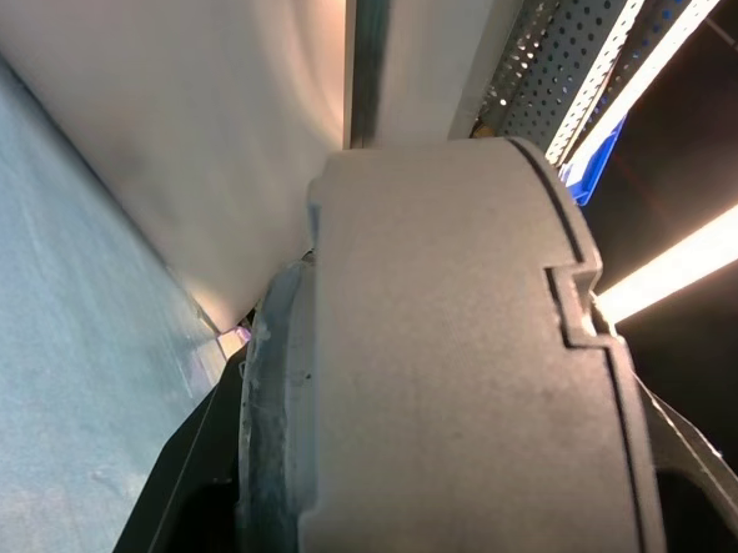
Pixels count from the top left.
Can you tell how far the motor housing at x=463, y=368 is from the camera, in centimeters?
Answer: I'd say 6.1 cm.
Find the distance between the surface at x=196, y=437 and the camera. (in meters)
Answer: Its depth is about 0.069 m.
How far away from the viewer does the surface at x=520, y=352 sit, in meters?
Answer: It's roughly 0.062 m from the lens.
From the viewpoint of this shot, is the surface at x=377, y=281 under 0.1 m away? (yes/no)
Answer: yes
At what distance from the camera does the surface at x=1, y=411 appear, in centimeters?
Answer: Looks like 24.0 cm.
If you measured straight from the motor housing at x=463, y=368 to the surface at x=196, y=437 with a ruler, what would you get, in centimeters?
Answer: About 3.9 cm apart.
